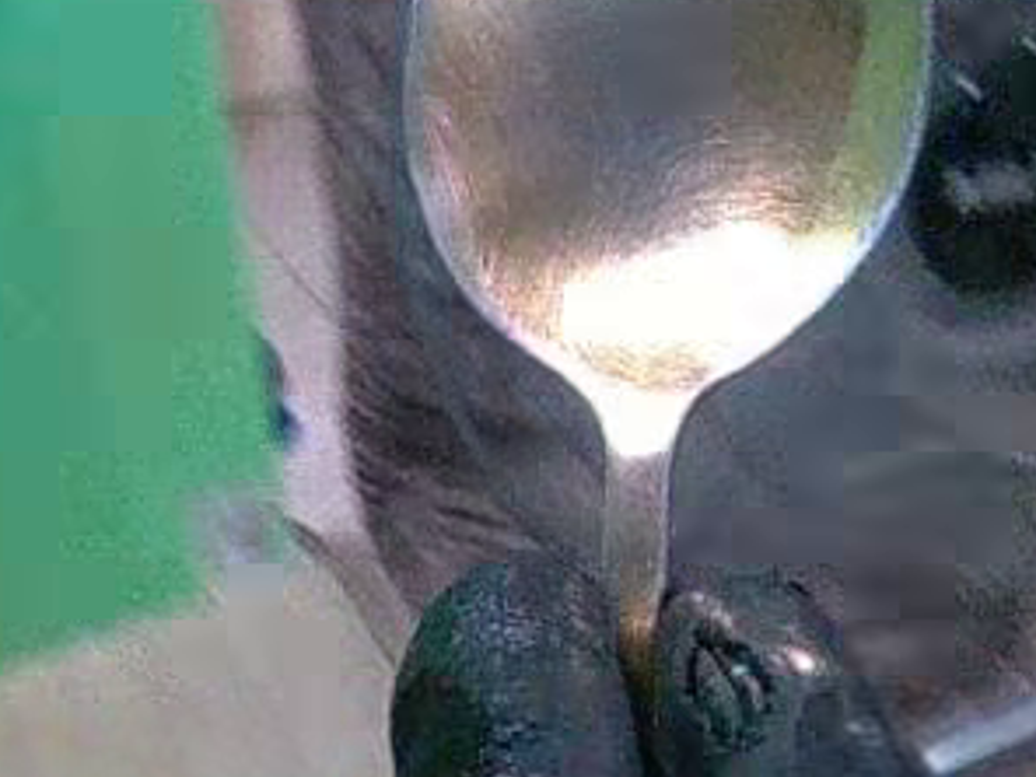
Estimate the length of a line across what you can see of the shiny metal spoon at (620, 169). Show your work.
Actual span ≈ 4.1 cm
Edge pixels: (414, 169), (908, 169)
Span in the image = 908 − 414 = 494 px
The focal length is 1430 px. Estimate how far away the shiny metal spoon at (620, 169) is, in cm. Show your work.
Depth = focal length × actual span / span in the image = 1430 × 4.1 / 494 = 11.9 cm
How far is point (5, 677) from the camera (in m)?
0.319
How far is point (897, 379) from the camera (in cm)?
53.1
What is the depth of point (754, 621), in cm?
8.3
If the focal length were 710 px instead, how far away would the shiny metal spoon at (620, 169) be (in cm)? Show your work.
Depth = focal length × actual span / span in the image = 710 × 4.1 / 494 = 5.9 cm
